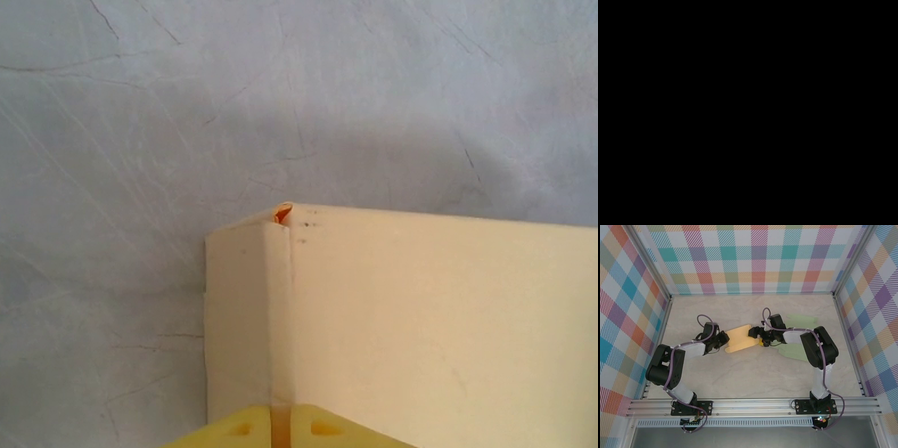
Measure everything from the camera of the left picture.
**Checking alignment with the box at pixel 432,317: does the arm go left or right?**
Right.

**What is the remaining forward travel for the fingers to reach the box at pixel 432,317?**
3.5 cm.

